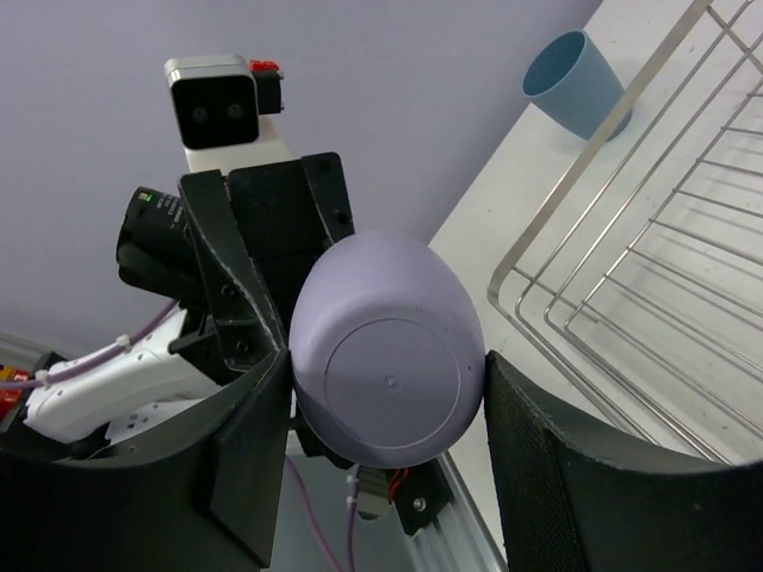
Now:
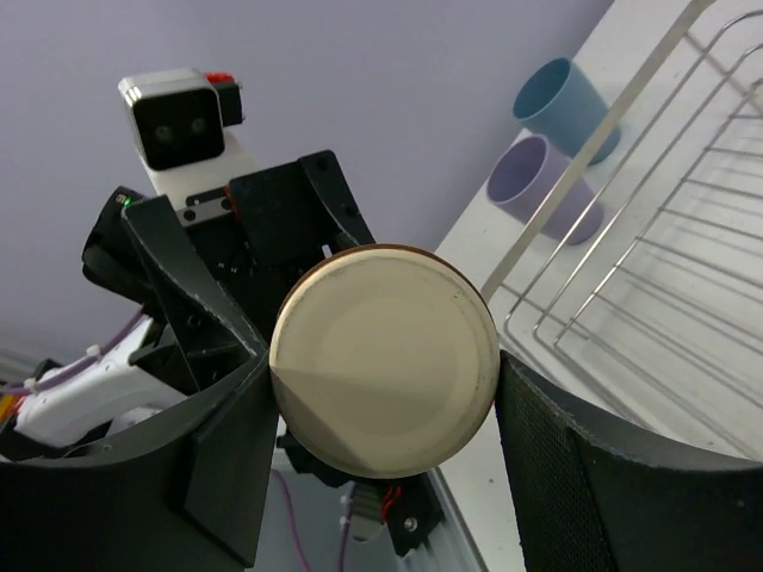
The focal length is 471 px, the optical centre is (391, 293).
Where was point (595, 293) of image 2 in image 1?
[607, 276]
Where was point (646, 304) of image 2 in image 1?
[659, 287]
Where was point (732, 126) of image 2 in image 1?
[750, 105]
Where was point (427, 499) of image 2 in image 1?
[435, 480]
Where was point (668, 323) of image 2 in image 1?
[681, 307]
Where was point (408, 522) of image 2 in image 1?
[417, 502]
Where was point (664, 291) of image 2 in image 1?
[678, 274]
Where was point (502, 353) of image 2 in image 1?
on the gripper
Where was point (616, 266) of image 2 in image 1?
[629, 249]
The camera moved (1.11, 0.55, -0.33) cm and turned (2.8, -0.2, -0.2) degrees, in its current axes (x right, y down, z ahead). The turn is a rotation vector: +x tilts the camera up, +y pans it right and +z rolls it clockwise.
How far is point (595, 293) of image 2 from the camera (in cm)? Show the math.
Match in image 1: (607, 276)
Lens distortion: small
With the camera's turn undone = (607, 276) rotated by (-2.8, 0.2, 0.2) degrees = (609, 300)
Shift in x = 609 - 595 = 14 px
Pixels from centre = 609 - 391 = 218 px
Depth = (focal length * move right - pixels from centre * move ahead) / shift = (471 * 1.11 - 218 * (-0.33)) / 14 = (522.81 - (-71.94)) / 14 = 594.75 / 14 = 42.5 cm
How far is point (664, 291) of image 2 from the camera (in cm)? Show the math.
Match in image 1: (678, 274)
Lens distortion: small
With the camera's turn undone = (678, 274) rotated by (-2.8, 0.2, 0.2) degrees = (680, 298)
Shift in x = 680 - 664 = 16 px
Pixels from centre = 680 - 391 = 289 px
Depth = (focal length * move right - pixels from centre * move ahead) / shift = (471 * 1.11 - 289 * (-0.33)) / 16 = (522.81 - (-95.37)) / 16 = 618.18 / 16 = 38.6 cm
